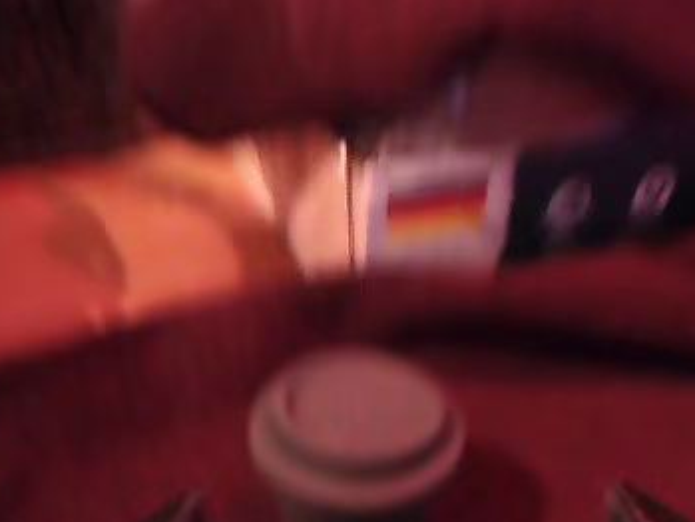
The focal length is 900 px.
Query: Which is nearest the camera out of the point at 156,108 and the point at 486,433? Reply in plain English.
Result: The point at 486,433, it seems.
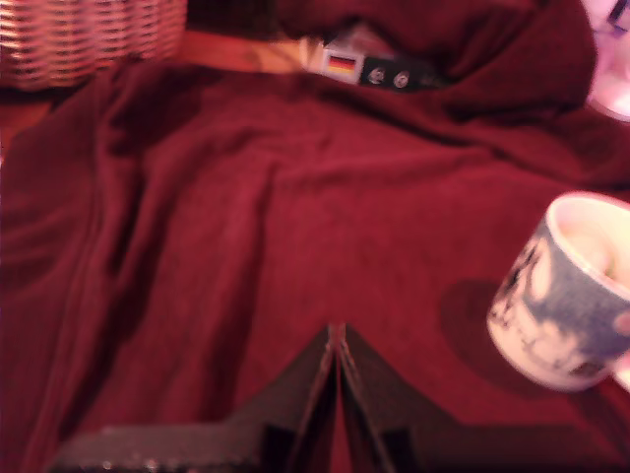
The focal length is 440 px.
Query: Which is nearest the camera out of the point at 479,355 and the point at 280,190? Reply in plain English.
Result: The point at 479,355, it seems.
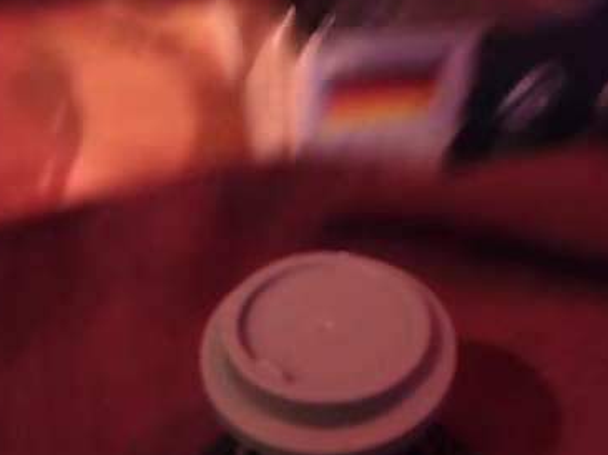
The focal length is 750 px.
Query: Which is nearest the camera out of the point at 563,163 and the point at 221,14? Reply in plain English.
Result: The point at 563,163, it seems.
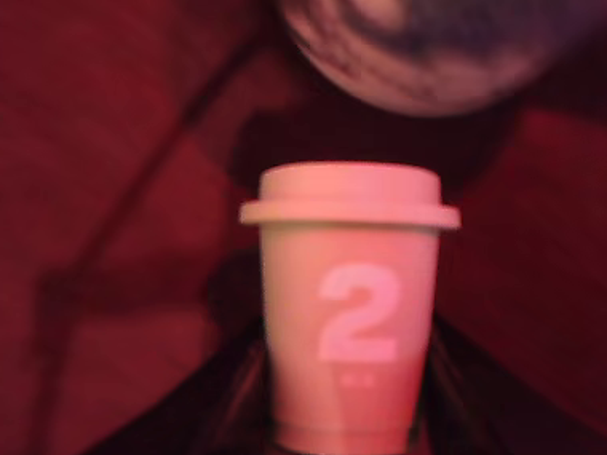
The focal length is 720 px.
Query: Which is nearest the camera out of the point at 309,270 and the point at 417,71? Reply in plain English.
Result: The point at 309,270, it seems.
